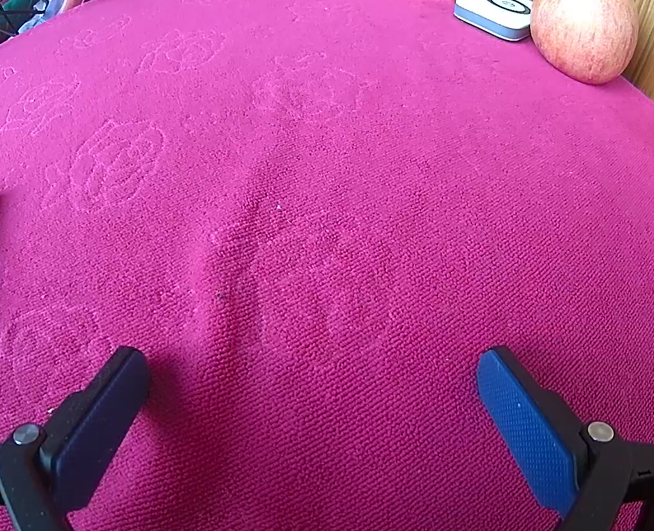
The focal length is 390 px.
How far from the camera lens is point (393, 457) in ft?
0.338

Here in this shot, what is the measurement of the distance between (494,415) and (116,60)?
0.284 metres

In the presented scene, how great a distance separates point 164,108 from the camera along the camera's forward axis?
179mm

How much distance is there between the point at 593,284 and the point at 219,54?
0.769 ft

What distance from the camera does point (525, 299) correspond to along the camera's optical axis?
0.129 meters

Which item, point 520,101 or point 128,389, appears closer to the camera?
point 128,389

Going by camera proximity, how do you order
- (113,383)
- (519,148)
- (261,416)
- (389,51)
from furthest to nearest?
(389,51), (519,148), (261,416), (113,383)

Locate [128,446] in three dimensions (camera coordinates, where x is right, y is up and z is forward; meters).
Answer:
(-0.059, -0.056, 0.098)

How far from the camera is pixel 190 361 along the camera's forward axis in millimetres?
115

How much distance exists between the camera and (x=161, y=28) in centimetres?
23.3

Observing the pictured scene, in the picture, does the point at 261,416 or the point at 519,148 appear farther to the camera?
the point at 519,148

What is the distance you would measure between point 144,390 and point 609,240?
0.629 ft

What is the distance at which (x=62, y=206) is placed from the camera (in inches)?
5.70

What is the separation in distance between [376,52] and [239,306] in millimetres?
177

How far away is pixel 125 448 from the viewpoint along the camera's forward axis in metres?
0.098

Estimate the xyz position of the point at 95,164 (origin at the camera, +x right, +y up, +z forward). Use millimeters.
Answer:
(-110, 46, 158)

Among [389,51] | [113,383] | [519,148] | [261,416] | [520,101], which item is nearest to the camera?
[113,383]

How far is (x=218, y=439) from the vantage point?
0.338ft

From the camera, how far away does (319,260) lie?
13.6 cm

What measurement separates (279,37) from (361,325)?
0.196 metres

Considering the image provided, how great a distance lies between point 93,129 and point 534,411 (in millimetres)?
222

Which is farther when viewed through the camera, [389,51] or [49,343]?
[389,51]

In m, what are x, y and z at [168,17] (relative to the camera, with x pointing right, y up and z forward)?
(-0.124, 0.193, 0.244)
